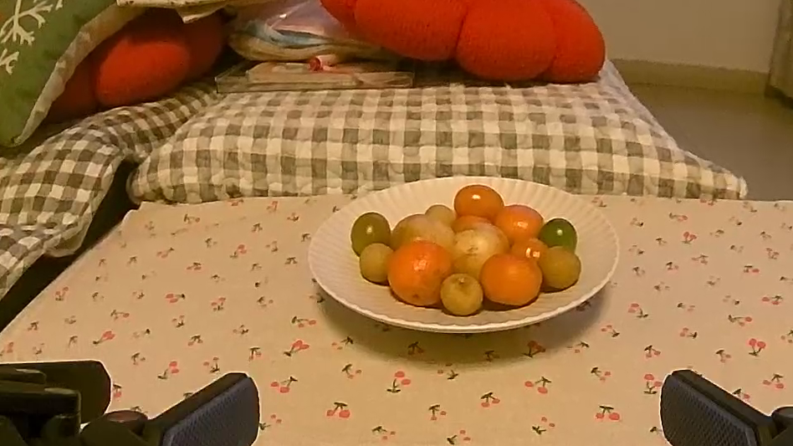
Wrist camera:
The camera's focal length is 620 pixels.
What's the grasp width for the orange-yellow fruit at pixel (x=513, y=281)? Measure in millimetres. Leave out the unit.
36
Who's closer to the camera, the green pillow or the plate?
plate
In the actual world, the orange-yellow fruit at pixel (x=513, y=281) is how far from the green pillow at pixel (x=2, y=69)? Measure in millimetres. Leave out the unit.
583
